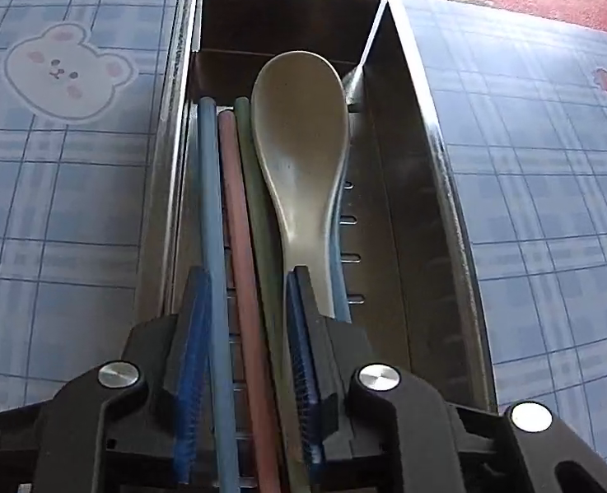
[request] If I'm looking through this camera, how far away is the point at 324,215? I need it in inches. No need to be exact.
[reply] 6 inches
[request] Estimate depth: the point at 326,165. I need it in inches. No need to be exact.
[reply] 7 inches
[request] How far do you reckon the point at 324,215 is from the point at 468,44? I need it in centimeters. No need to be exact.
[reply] 17 centimeters
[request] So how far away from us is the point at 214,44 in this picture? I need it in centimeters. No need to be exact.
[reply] 21 centimeters
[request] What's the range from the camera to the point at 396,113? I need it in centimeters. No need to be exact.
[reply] 19 centimeters
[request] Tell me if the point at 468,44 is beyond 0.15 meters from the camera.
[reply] Yep
